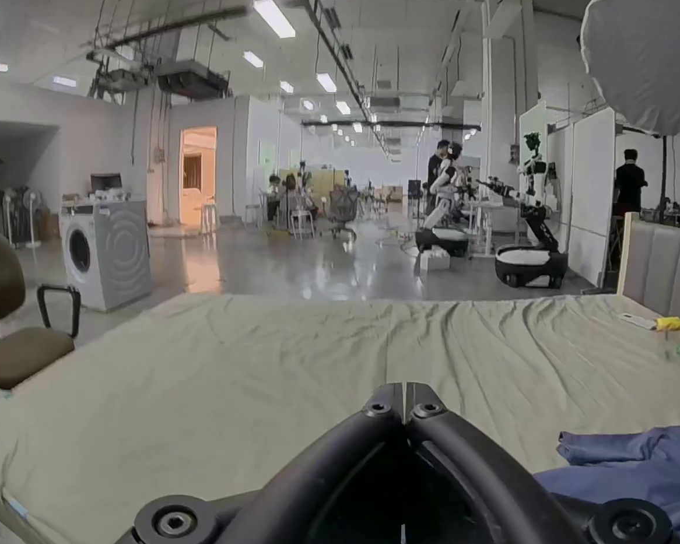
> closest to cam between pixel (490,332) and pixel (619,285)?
It's pixel (490,332).
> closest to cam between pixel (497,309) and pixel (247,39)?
It's pixel (497,309).
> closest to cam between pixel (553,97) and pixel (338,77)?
It's pixel (553,97).
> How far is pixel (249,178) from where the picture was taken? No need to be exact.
I'd estimate 23 feet.
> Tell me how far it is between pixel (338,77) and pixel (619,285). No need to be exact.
Roughly 26 feet.
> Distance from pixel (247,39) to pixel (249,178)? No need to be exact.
Roughly 11 feet.
